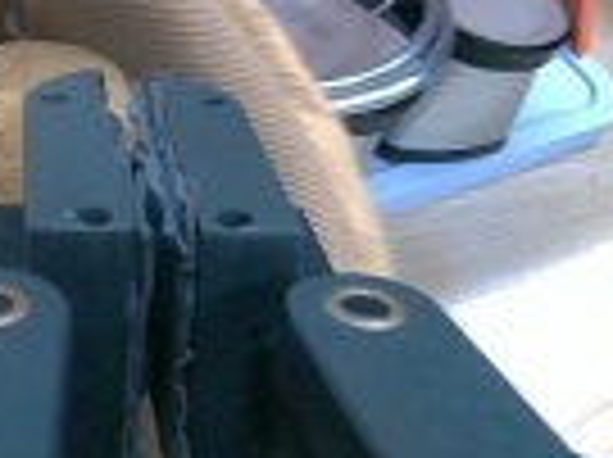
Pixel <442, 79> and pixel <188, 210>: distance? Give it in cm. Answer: It's about 23.1 centimeters.
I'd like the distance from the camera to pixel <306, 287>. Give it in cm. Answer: Approximately 8.3 centimeters.
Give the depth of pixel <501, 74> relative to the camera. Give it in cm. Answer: It's roughly 31.3 centimeters from the lens.
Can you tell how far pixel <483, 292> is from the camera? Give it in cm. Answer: Maybe 33.1 centimeters.
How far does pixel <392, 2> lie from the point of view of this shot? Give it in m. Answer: Roughly 0.296 meters from the viewpoint.
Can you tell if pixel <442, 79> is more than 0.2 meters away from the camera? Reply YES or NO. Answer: YES
